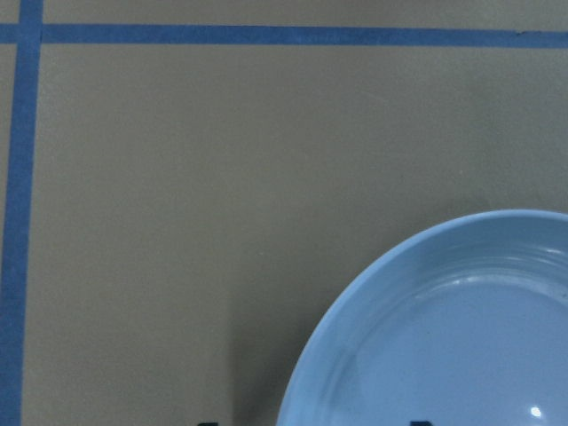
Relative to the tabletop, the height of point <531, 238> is 2.1 centimeters.
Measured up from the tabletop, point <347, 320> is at 2.3 centimeters.
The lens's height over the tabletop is 17.6 centimeters.
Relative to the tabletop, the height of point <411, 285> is 1.6 centimeters.
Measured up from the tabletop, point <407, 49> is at 0.0 centimeters.
